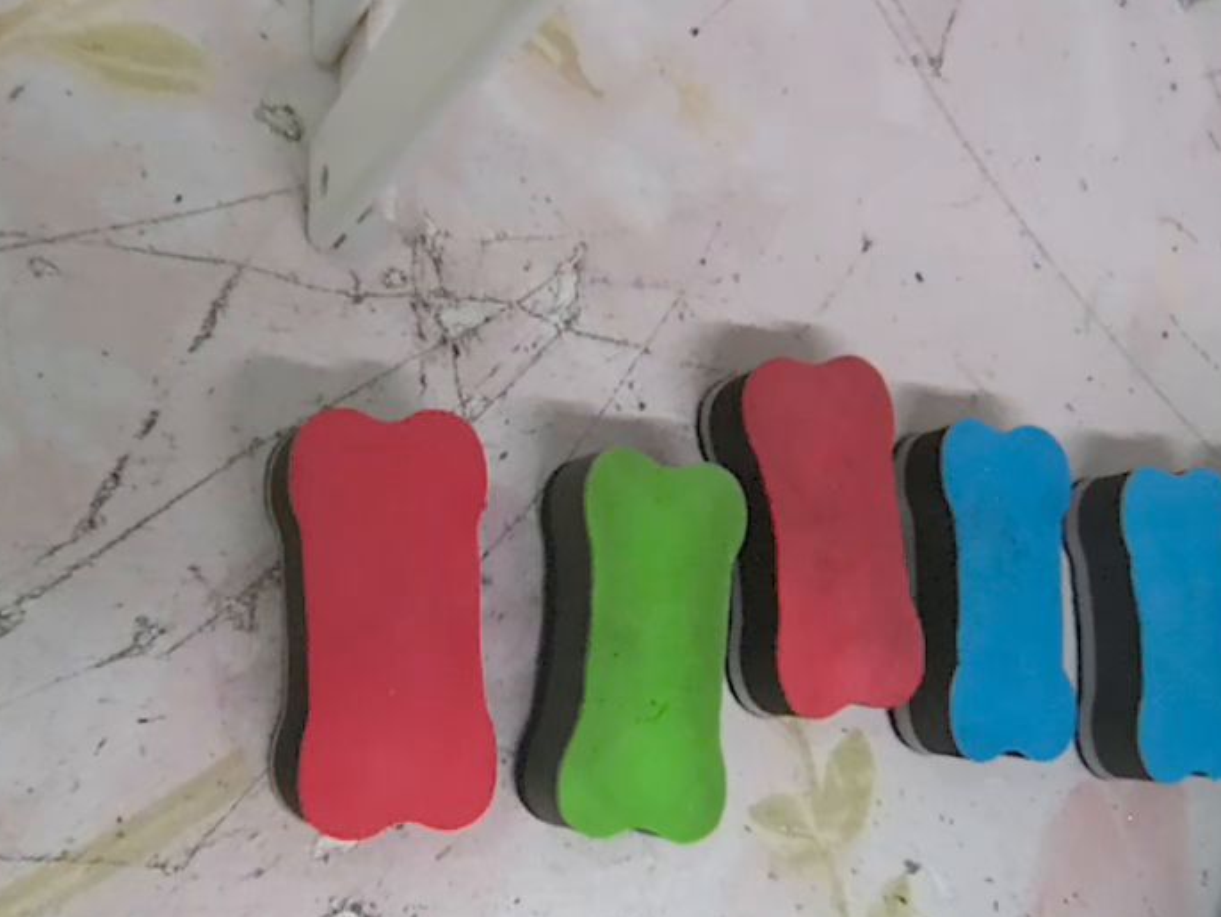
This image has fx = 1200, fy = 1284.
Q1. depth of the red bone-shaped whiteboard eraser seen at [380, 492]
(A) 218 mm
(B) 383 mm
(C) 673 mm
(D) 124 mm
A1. (A)

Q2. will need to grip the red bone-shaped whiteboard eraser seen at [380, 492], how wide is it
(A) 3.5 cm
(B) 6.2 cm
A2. (A)

